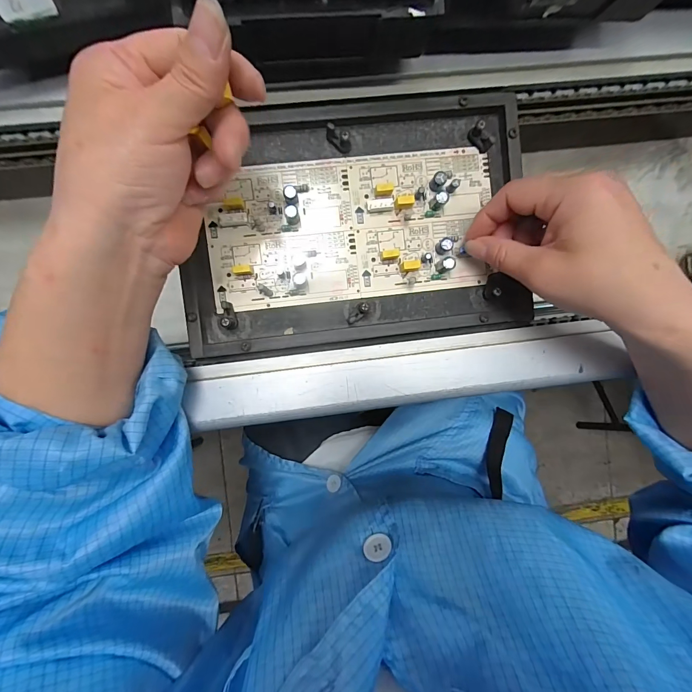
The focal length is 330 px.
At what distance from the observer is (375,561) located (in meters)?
0.22

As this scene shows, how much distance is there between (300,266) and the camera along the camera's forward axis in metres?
0.25

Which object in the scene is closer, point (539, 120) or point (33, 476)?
point (33, 476)

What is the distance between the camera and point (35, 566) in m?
0.17

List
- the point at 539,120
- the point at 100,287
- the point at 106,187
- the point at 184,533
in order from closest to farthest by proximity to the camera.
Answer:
the point at 106,187
the point at 100,287
the point at 184,533
the point at 539,120

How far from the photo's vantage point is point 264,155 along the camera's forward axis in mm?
245

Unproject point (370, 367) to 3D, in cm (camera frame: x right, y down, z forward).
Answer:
(1.9, 1.6, 24.7)

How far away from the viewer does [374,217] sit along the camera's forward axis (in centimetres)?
25.1

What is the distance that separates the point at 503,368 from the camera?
0.25 m

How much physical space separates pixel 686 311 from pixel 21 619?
0.39 m

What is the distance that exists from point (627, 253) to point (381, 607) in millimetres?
233

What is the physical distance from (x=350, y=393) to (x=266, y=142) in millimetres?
195

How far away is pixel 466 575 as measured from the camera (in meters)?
0.22

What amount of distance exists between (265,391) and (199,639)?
188 mm

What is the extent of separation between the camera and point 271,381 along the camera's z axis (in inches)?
9.57

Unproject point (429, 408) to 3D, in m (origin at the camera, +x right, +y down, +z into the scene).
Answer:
(0.112, 0.084, 0.446)

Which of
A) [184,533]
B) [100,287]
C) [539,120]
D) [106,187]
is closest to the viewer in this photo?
[106,187]

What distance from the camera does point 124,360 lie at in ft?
0.62

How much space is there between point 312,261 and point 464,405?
0.30 meters

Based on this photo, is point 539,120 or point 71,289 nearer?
point 71,289

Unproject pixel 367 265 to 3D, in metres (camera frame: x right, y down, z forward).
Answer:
(0.016, -0.061, 0.253)

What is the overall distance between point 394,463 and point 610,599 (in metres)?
0.25

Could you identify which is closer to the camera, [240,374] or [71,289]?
[71,289]
